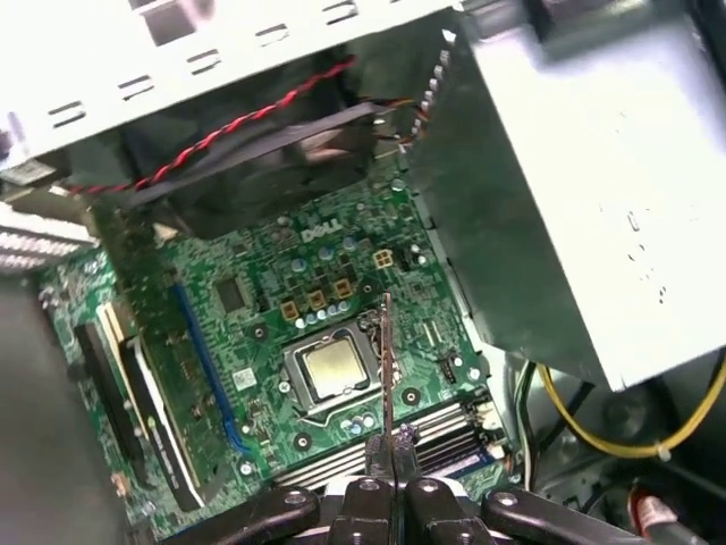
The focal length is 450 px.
Q1. From the camera's point of view, is point 490,124 or point 216,462 farther away?
A1. Point 216,462 is farther.

Q2. the depth at point 117,252?
A2. Estimated at 9.0 in.

Q3. what is distance of point 39,282 to the camera
A3. About 11.2 in.

Q4. Would you say point 326,198 is behind point 556,42, depth-wise, from the camera's view? Reply YES or NO.
A4. YES

Q5. Checking: how far is point 705,479 from my camera right now?
A5. About 10.1 in from the camera.

Q6. What's the 3D distance point 326,198 to point 117,252?
A6. I'd say 5.0 in.

